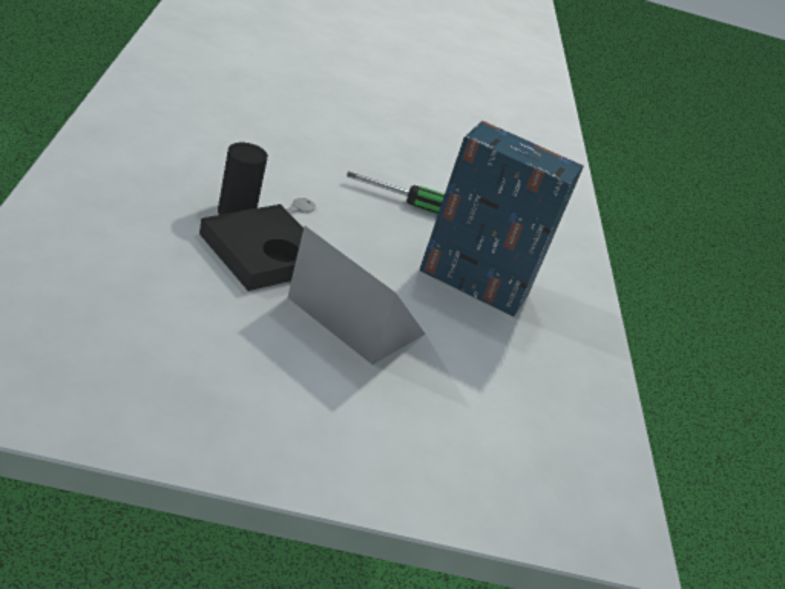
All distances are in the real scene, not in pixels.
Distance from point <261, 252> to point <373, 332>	14.5 cm
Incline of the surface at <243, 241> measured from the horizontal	0°
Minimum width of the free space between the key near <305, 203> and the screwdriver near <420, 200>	6.5 cm
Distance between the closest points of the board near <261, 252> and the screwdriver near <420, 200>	11.7 cm
